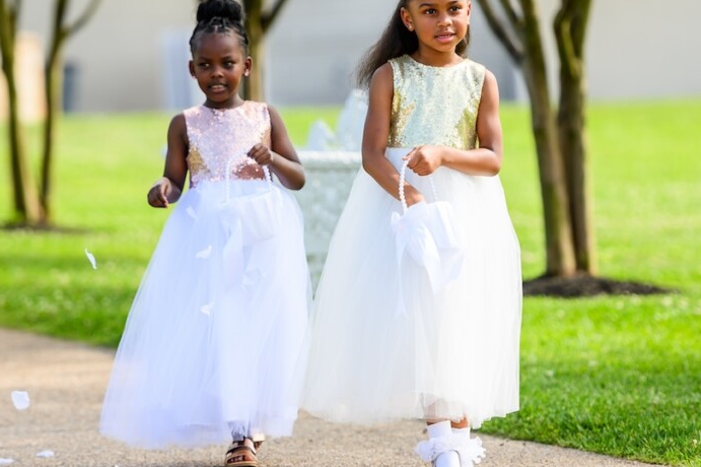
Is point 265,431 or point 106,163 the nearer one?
point 265,431

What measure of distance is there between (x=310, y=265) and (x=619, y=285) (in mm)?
2354

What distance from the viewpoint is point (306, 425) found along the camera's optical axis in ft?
35.8

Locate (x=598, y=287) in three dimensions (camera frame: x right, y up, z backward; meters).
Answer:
(1.39, -0.30, -16.42)

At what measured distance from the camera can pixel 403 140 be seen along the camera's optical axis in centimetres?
893

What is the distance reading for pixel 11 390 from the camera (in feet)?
40.9

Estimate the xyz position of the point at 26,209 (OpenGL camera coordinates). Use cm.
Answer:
(-274, 20, -2472)

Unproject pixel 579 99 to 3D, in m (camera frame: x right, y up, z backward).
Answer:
(1.30, 0.76, -16.60)

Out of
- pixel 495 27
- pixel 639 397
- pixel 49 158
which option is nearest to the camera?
pixel 639 397

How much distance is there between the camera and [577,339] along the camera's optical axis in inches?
542

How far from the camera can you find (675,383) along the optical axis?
11.6 metres

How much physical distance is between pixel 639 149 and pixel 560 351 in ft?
69.7

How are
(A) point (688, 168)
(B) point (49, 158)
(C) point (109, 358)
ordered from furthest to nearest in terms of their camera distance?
(A) point (688, 168) > (B) point (49, 158) > (C) point (109, 358)

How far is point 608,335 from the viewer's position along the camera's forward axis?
1395 centimetres

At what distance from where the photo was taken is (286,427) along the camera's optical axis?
940 cm

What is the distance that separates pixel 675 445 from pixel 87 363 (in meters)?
4.76

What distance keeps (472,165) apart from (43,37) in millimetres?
41063

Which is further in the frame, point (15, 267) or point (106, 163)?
point (106, 163)

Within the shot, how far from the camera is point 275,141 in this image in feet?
32.7

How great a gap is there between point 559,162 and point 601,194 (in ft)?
41.3

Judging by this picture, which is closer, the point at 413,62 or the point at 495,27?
the point at 413,62

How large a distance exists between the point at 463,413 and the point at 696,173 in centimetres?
2297

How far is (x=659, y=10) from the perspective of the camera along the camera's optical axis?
158 feet
